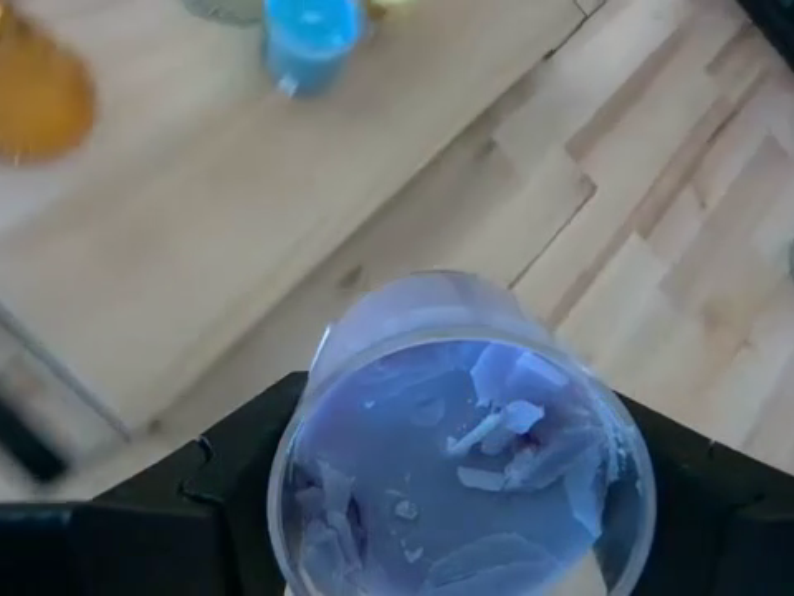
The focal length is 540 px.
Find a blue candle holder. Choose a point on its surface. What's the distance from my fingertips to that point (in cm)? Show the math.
Where the fingertips would meet: at (437, 397), depth ≈ 11.0 cm
Blue candle holder: at (315, 27), depth ≈ 27.4 cm
Ahead = object depth − fingertip depth = 27.4 − 11.0 = 16.4 cm
Right of the fingertips ≈ -4.8 cm
Down from the fingertips ≈ -16.1 cm
Straight-line distance = √(ahead² + right² + down²) = √(16.4² + (-4.8)² + (-16.1)²) = 23.5 cm
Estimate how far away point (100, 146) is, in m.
0.267
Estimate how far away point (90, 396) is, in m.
0.251
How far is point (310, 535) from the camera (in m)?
0.078
